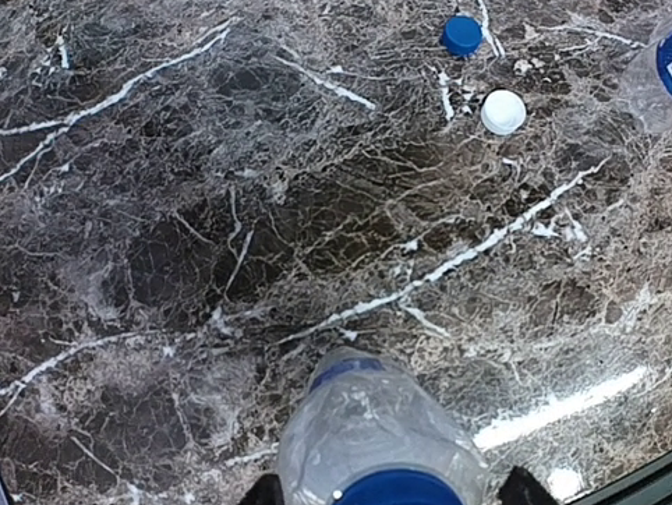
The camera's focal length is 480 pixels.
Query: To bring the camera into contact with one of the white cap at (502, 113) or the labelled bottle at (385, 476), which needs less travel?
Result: The labelled bottle
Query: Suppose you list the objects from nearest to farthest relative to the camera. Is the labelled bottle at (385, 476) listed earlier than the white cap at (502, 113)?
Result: Yes
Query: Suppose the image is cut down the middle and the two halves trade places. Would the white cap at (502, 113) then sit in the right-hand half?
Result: No
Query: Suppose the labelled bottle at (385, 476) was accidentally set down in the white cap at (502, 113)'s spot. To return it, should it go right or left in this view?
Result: Left
